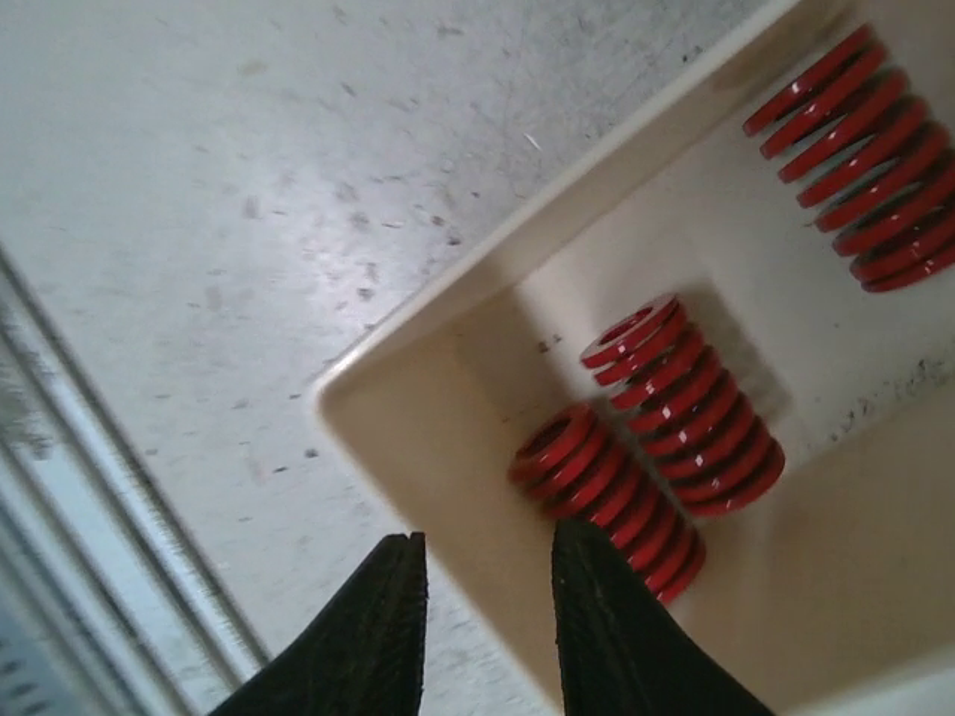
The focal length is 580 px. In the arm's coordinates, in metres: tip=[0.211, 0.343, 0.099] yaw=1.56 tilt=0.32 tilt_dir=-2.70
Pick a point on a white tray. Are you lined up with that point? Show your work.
White tray: at (821, 595)
Going straight down, the gripper lands at: (520, 415)
Gap right in the image ≈ 0.067 m
Gap up in the image ≈ -0.021 m
Image right, in the arm's axes = (cos(yaw), sin(yaw)) = (cos(1.56), sin(1.56)) = (0.011, 1.000)
Image up, in the arm's axes = (-sin(yaw), cos(yaw)) = (-1.000, 0.011)
Move = gap right × image right + gap up × image up = 0.067 × (0.011, 1.000) + (-0.021) × (-1.000, 0.011) = (0.022, 0.067) m
New position = tip + move = (0.211, 0.343) + (0.022, 0.067) = (0.233, 0.410) m
Length of the move = √(0.022² + 0.067²) = 0.071 m
Lined up (within 0.02 m)? 0.071 ≥ 0.02, so no
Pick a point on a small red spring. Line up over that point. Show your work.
Small red spring: at (887, 190)
Going straight down, the gripper lands at: (520, 415)
Gap right in the image ≈ 0.079 m
Gap up in the image ≈ 0.062 m
Image right, in the arm's axes = (cos(yaw), sin(yaw)) = (cos(1.56), sin(1.56)) = (0.011, 1.000)
Image up, in the arm's axes = (-sin(yaw), cos(yaw)) = (-1.000, 0.011)
Move = gap right × image right + gap up × image up = 0.079 × (0.011, 1.000) + 0.062 × (-1.000, 0.011) = (-0.061, 0.080) m
New position = tip + move = (0.211, 0.343) + (-0.061, 0.080) = (0.150, 0.423) m
Length of the move = √((-0.061)² + 0.080²) = 0.101 m
Lined up before the move (within 0.02 m)? 0.101 ≥ 0.02, so no
